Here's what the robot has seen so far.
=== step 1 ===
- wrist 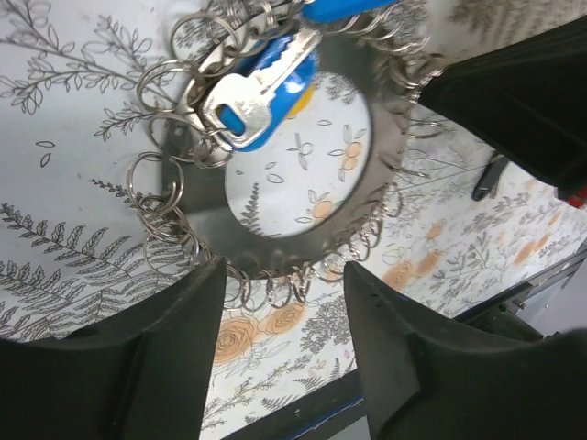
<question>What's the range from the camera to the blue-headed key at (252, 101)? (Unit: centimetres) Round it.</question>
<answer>13</answer>
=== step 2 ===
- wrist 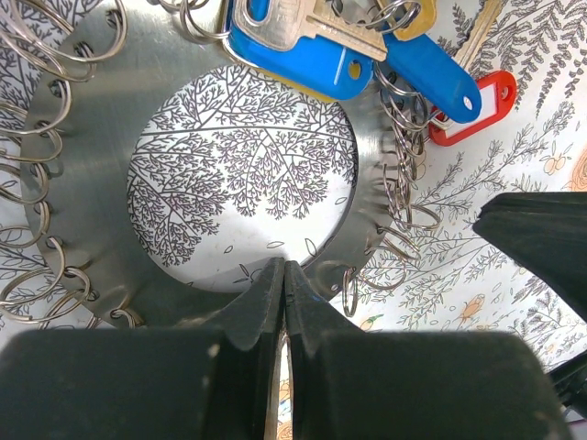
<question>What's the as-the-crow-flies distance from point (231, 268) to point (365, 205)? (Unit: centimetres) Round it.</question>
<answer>6</answer>
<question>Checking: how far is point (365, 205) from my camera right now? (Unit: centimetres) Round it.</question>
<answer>16</answer>
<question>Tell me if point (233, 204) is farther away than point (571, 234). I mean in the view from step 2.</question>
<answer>Yes</answer>
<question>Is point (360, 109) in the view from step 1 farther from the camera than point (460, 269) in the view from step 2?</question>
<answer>No</answer>
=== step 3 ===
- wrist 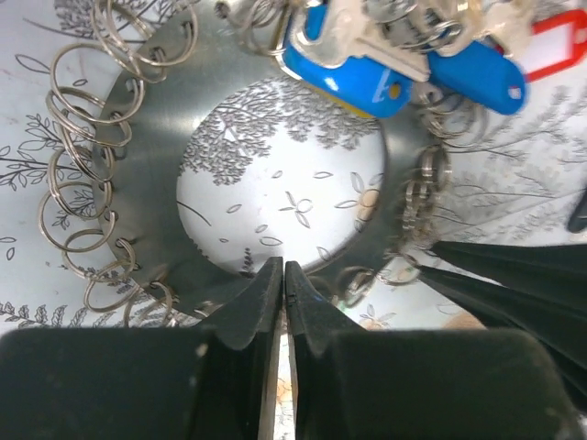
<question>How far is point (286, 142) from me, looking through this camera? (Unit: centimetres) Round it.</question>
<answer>13</answer>
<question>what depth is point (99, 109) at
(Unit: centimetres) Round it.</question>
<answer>11</answer>
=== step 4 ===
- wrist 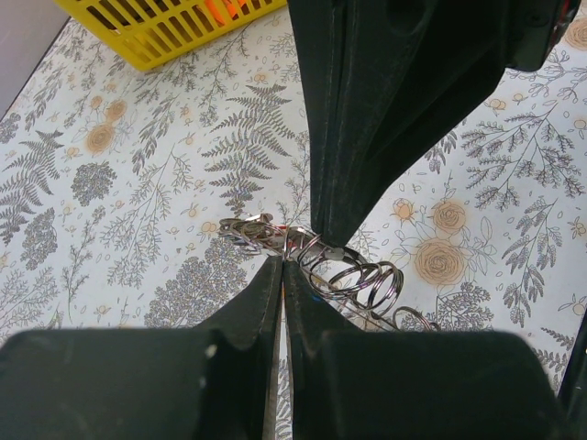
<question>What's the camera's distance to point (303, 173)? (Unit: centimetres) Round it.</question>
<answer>36</answer>
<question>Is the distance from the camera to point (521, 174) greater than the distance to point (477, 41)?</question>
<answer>Yes</answer>
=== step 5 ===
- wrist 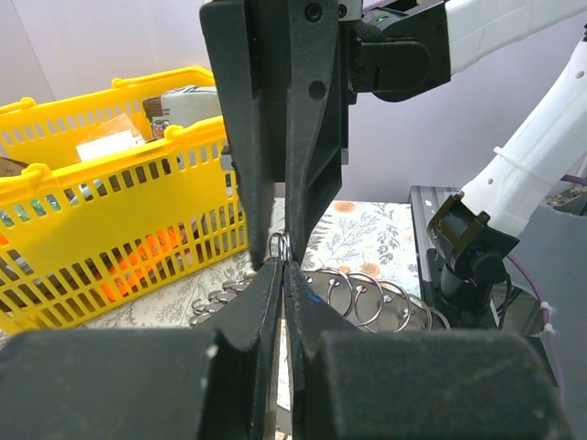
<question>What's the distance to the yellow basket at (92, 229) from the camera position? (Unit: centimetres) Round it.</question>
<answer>43</answer>
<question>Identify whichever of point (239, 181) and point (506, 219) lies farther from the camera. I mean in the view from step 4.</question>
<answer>point (239, 181)</answer>
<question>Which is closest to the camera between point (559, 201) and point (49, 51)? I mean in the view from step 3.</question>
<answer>point (49, 51)</answer>
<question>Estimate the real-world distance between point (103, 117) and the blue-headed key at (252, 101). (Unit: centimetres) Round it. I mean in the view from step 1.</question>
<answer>5</answer>
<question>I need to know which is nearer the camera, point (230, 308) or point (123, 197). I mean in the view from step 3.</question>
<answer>point (230, 308)</answer>
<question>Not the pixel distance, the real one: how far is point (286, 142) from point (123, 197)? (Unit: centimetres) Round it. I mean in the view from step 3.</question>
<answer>6</answer>
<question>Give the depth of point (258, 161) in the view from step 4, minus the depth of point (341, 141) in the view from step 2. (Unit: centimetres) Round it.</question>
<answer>24</answer>
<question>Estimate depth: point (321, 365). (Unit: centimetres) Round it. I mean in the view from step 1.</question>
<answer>31</answer>
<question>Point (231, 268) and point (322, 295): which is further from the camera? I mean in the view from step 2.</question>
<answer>point (322, 295)</answer>
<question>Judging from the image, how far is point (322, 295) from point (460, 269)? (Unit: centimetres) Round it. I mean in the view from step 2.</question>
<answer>10</answer>
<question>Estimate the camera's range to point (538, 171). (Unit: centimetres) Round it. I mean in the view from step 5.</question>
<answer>36</answer>
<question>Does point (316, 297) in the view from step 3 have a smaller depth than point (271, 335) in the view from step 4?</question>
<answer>No</answer>
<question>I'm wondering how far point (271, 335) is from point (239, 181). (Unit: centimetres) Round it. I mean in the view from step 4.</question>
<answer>31</answer>
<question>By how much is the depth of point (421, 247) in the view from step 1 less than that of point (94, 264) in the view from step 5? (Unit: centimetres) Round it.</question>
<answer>18</answer>
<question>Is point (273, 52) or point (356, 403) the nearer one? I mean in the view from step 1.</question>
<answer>point (273, 52)</answer>
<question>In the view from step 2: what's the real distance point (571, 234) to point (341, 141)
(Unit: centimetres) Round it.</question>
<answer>8</answer>
